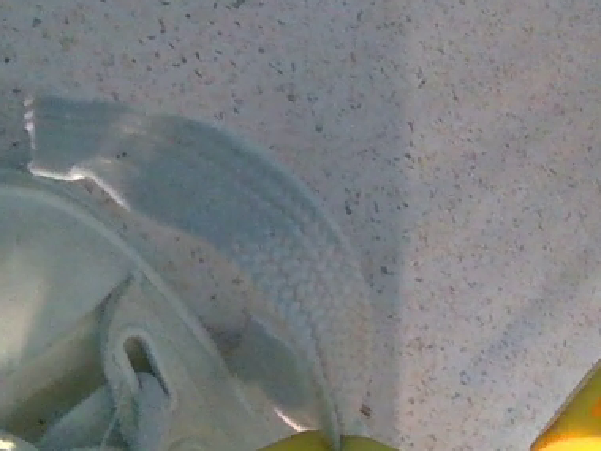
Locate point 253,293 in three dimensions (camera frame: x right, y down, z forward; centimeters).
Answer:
(-1.7, 2.6, 23.4)

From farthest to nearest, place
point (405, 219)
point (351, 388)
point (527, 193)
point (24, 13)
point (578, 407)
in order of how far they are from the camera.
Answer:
point (527, 193) → point (405, 219) → point (24, 13) → point (578, 407) → point (351, 388)

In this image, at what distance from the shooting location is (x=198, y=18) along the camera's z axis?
24.6 centimetres

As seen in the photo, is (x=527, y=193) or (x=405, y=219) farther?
(x=527, y=193)

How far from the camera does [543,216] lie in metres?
0.343

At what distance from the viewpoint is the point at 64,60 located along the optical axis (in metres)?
0.212

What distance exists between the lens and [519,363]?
1.009 feet

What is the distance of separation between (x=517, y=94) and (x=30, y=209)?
11.30 inches

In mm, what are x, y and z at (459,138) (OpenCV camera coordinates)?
(82, -45, 317)

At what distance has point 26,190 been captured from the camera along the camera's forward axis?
0.153 meters

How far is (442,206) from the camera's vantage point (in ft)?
0.981

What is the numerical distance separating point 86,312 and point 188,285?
0.072m

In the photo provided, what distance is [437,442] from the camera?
0.268 metres

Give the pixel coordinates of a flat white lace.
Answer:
[279,261]

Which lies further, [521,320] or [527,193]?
[527,193]

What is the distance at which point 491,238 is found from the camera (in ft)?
1.032

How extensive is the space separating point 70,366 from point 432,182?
201 mm

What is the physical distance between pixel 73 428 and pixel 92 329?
0.023 meters
